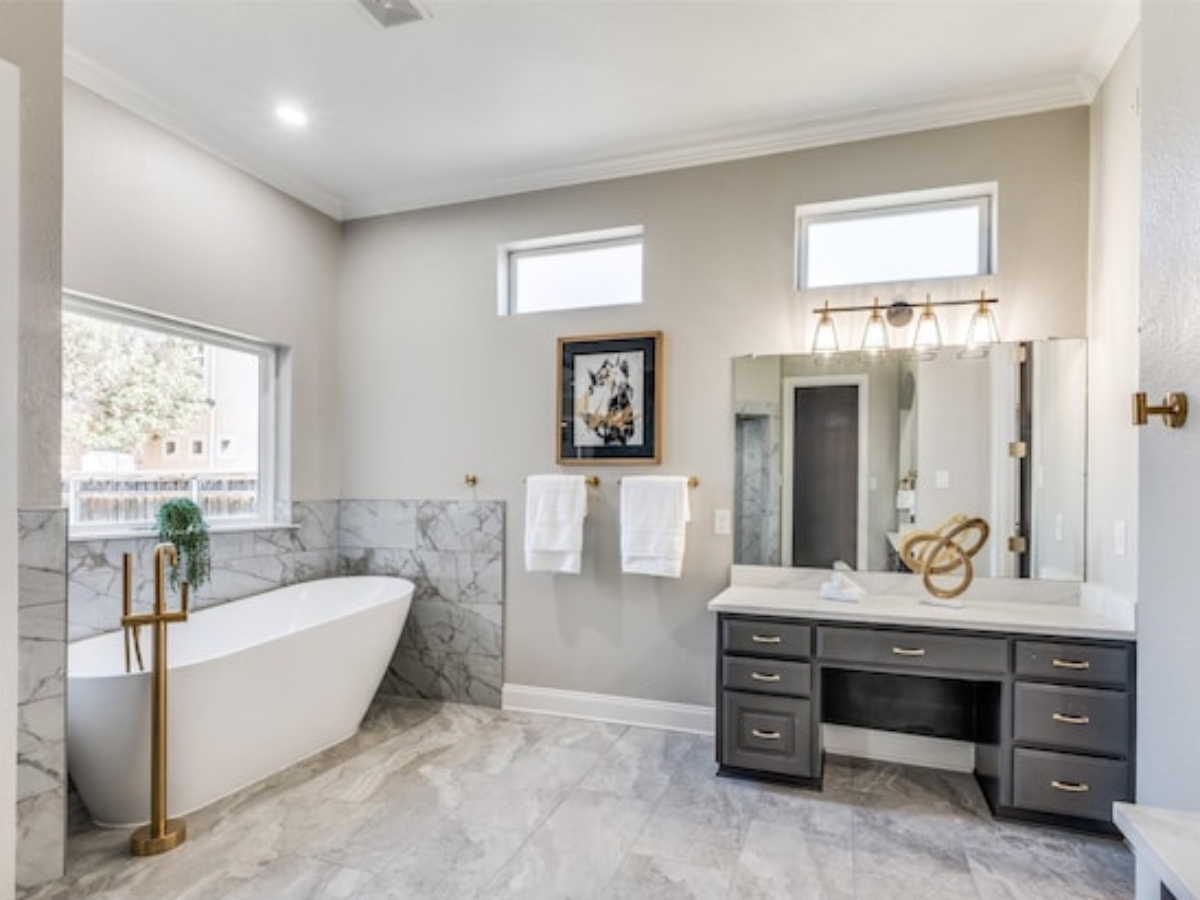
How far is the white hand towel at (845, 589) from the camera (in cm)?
265.4
